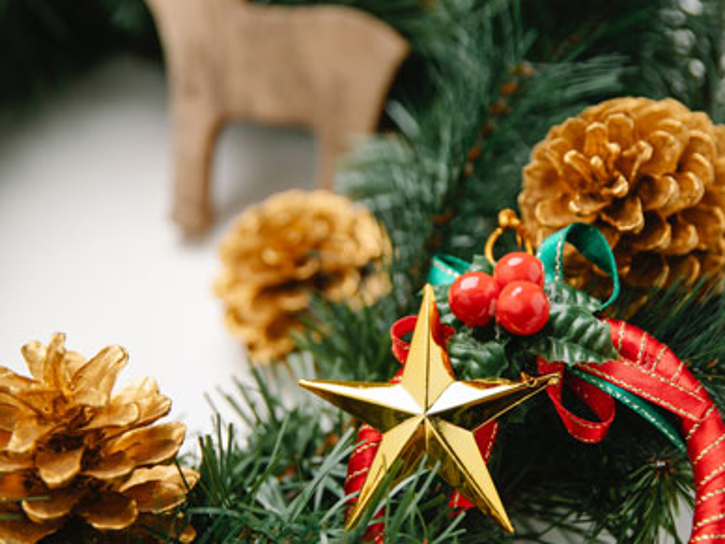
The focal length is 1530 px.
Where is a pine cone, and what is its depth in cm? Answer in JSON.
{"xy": [645, 191], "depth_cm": 28.2}
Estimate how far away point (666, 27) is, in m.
0.337
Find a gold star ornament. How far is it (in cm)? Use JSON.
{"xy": [430, 417], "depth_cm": 26.0}
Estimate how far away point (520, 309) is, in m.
0.263
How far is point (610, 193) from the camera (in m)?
0.281
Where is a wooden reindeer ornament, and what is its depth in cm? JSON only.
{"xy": [230, 23], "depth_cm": 38.7}
